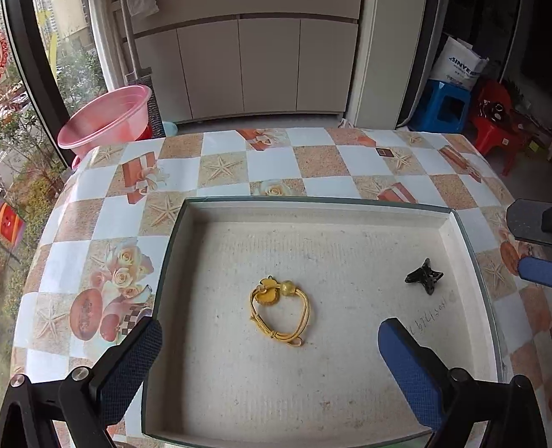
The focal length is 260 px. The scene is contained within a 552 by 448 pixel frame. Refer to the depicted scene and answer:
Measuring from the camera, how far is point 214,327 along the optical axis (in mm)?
197

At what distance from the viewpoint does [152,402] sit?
0.440ft

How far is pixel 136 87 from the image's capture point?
805 millimetres

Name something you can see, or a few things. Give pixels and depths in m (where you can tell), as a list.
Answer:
- shallow white tray [308,202]: 0.246 m
- pink basin [107,118]: 0.858 m
- yellow elastic hair tie [279,314]

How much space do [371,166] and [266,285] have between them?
226mm

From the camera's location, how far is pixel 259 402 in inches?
6.31

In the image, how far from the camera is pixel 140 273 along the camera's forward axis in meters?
0.22

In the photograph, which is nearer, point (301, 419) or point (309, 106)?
point (301, 419)

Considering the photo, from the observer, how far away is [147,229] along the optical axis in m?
0.26

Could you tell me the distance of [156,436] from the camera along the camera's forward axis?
0.11 m

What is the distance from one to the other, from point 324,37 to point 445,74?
0.71 metres

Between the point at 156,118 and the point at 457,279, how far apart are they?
1.30 meters

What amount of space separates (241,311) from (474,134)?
203.1 centimetres

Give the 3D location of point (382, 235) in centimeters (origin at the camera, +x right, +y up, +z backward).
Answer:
(11.2, -1.1, -25.8)

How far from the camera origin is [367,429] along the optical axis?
0.472ft

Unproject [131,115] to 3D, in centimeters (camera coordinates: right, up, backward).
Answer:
(-44.4, 35.0, -66.9)

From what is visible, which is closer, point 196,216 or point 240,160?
point 196,216
